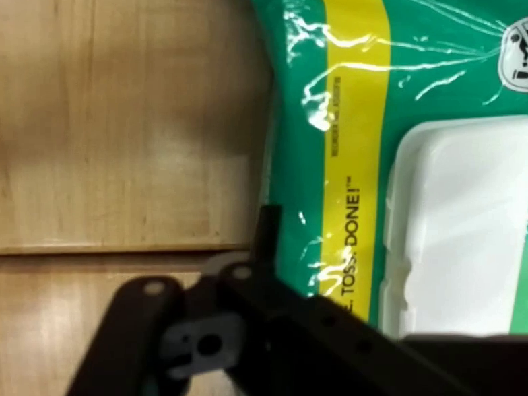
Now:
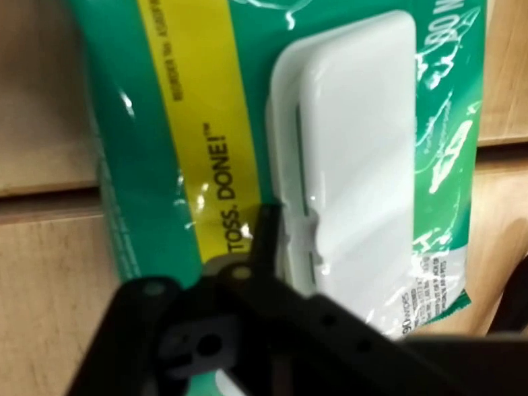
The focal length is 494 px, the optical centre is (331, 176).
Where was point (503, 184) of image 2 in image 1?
out of view
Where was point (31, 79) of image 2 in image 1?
[255, 161]
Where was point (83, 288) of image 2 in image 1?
hidden
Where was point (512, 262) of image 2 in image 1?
out of view
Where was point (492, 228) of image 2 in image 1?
out of view
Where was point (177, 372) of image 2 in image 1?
on the gripper
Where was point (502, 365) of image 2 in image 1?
on the gripper
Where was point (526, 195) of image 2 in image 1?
out of view
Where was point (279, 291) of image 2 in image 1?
on the gripper
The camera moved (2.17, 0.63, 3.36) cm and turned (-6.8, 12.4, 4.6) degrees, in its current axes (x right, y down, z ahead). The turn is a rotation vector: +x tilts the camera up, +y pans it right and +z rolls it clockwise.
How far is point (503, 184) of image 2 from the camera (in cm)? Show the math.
Same point in image 1: out of view, so can't triangulate
Depth ≈ 28.6 cm
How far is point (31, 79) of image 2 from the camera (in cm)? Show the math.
Same point in image 1: (255, 161)
Lens distortion: small
With the camera's turn undone = (255, 161) rotated by (6.8, -12.4, -4.6) degrees = (135, 110)
Disparity in x = 135 - 31 = 104 px
Pixels from centre = 135 - 331 = -196 px
Depth = (focal length × move right - pixels from centre × move ahead) / disparity = (494 × 2.17 - (-196) × 3.36) / 104 = (1071.98 - (-658.56)) / 104 = 1730.54 / 104 = 16.6 cm
